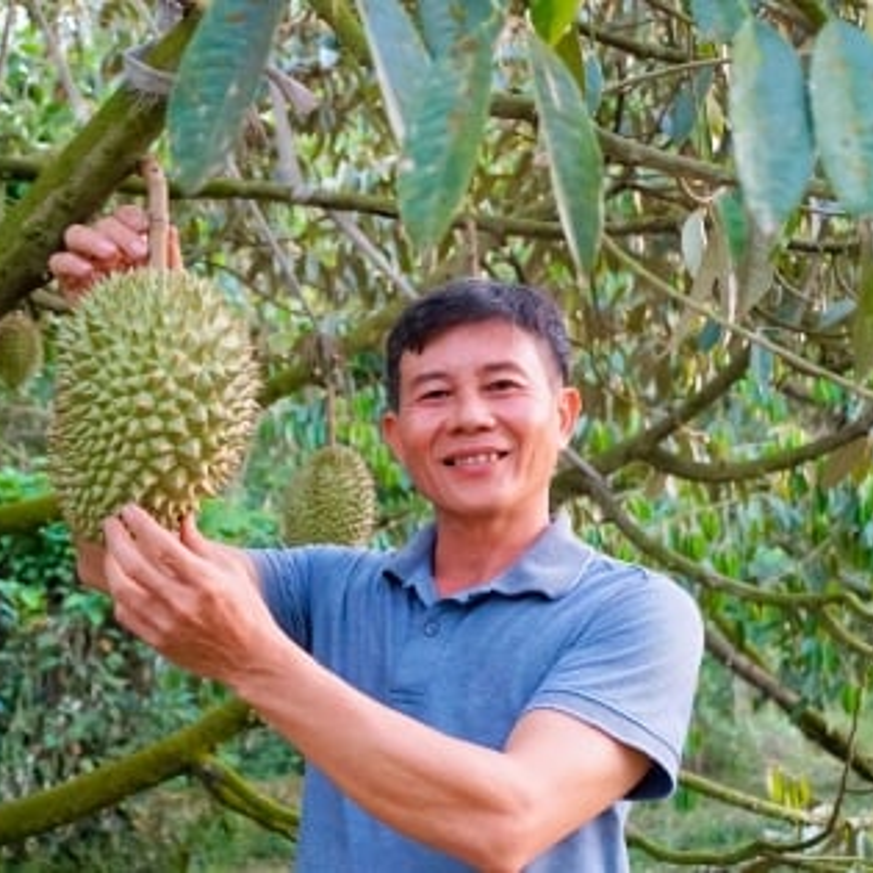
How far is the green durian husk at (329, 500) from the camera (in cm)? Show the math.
Edge pixels: (330, 443), (330, 544)
Actual span ~ 11.7 cm
Span in pixels = 544 - 443 = 101 px
Focal length ~ 1730 px
Distance from the camera = focal length * actual span / span in pixels = 1730 * 11.7 / 101 = 200.4 cm
